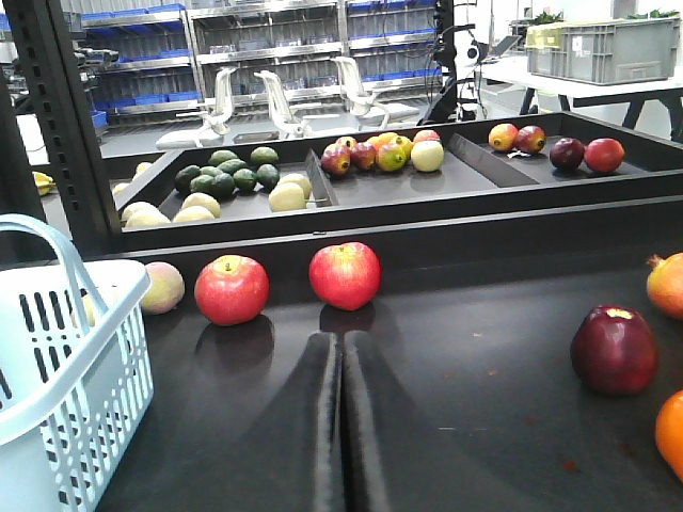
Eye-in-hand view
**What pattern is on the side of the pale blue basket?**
It has rows of small slots cut through it.

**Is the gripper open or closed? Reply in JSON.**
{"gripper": "closed"}

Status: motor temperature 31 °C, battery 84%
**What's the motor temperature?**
It's 31 °C

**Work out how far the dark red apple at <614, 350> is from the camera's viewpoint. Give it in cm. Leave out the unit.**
48.8

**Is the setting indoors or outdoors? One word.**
Indoors

